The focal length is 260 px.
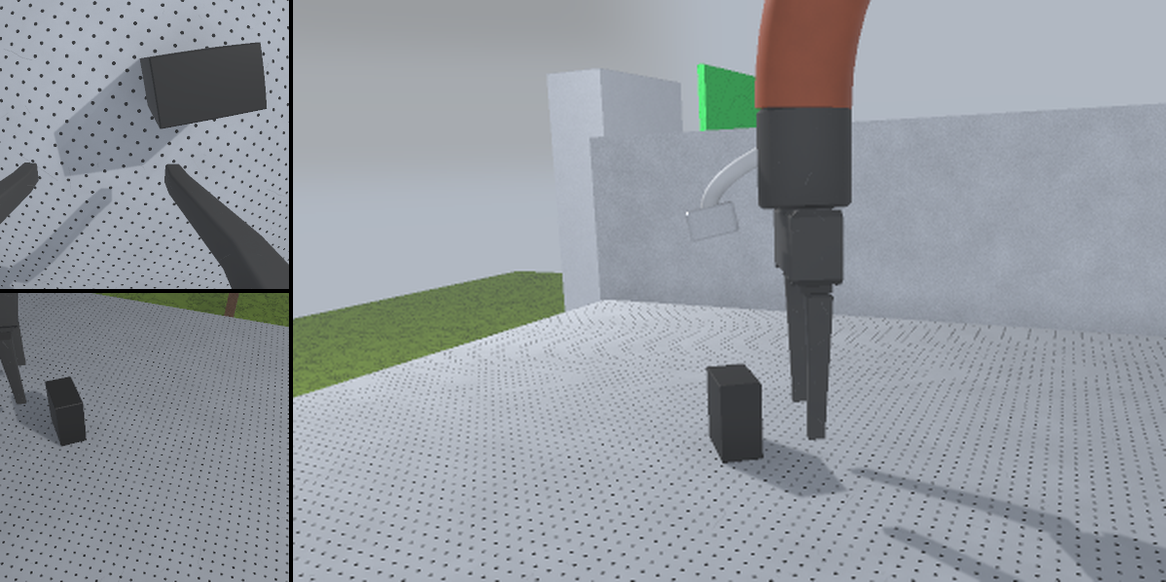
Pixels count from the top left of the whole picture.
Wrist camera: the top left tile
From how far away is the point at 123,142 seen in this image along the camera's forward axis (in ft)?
0.678

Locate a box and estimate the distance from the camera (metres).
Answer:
(204,84), 0.127 metres

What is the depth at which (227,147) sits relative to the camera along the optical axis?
0.216 m

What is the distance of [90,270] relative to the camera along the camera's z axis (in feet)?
0.815

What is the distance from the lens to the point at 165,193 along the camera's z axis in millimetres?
224

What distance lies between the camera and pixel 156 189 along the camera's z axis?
0.729 feet

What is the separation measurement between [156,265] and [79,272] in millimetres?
80

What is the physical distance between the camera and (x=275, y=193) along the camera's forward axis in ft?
0.775

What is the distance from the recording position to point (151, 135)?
20.7 centimetres

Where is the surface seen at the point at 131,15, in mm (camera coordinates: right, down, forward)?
(-8, -95, 176)

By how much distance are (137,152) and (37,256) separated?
154 mm

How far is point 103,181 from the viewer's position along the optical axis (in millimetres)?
216

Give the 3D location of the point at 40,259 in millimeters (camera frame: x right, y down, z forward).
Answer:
(-103, 123, 241)
